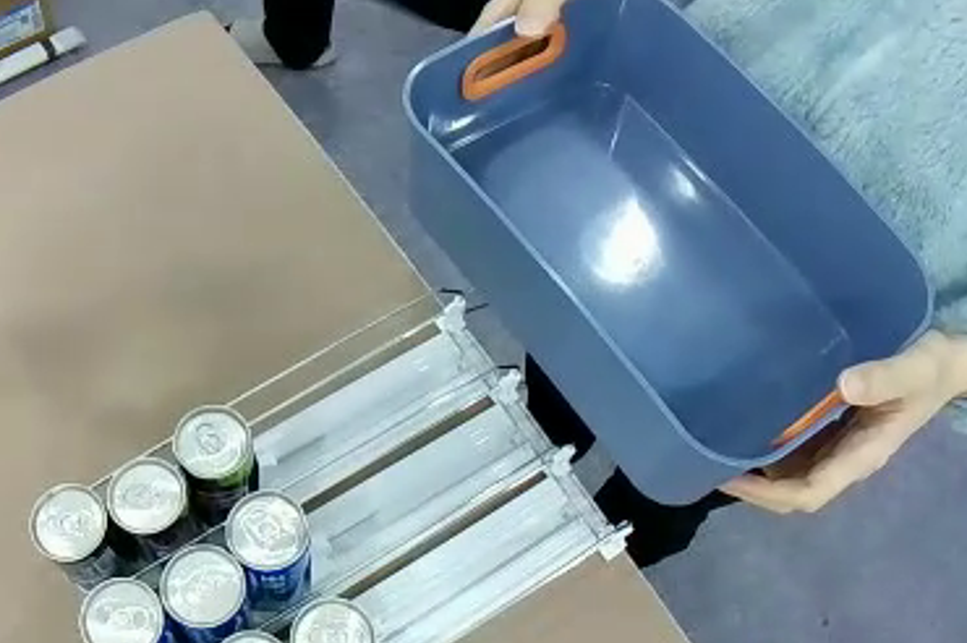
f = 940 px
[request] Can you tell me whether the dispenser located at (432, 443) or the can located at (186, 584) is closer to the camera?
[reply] the can
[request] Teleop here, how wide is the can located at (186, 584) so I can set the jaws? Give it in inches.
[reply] about 2.0 in
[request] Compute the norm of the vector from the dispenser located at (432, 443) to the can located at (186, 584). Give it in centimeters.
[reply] about 26.4 cm
